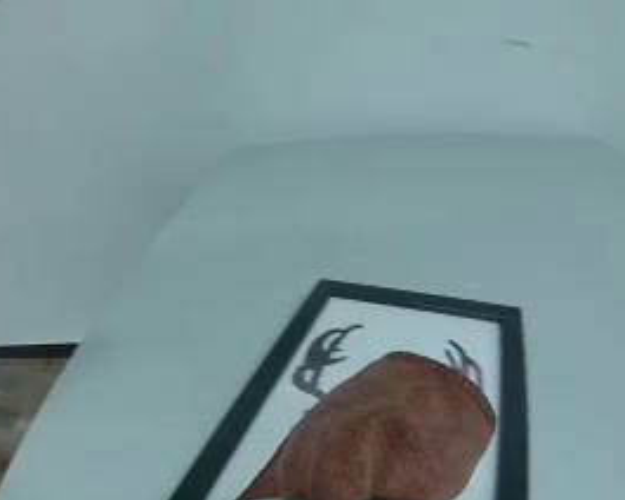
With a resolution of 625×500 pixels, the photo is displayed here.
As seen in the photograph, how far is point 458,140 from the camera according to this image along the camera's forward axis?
2.487 feet

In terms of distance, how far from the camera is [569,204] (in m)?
0.397

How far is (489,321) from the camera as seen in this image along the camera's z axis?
21.4 centimetres

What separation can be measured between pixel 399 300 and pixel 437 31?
78.3 cm

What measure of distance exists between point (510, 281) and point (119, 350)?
30.7 centimetres

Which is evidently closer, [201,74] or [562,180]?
[562,180]

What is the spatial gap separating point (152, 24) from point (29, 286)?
0.974 m

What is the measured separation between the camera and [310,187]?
1.683ft

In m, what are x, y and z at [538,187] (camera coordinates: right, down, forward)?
(0.316, -0.101, 0.456)

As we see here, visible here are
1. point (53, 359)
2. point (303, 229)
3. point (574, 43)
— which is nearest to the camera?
point (303, 229)

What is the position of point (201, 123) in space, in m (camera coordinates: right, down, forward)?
(-0.276, -0.320, 0.892)

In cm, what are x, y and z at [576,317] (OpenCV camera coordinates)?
(19.0, 4.1, 21.4)

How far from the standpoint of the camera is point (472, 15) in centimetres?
73.5

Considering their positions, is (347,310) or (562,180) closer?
(347,310)

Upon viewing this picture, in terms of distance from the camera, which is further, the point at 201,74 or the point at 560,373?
the point at 201,74

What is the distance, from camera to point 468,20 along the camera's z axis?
2.431 feet

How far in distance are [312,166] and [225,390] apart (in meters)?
0.487

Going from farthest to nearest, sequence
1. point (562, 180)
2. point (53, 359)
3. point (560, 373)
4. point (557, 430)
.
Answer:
point (53, 359) > point (562, 180) > point (560, 373) > point (557, 430)

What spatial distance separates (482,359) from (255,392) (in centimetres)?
13.3

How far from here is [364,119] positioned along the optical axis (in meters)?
0.861

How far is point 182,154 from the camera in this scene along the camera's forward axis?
36.51 inches

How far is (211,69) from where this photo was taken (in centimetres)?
83.4

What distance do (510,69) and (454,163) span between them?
1.416 ft
